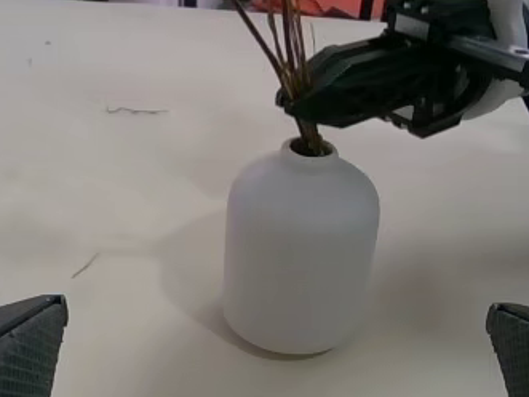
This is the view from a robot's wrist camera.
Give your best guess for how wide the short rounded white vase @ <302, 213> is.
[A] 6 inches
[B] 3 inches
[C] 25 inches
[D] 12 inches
B
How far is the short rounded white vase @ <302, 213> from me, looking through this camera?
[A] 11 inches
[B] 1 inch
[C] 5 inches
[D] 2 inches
A
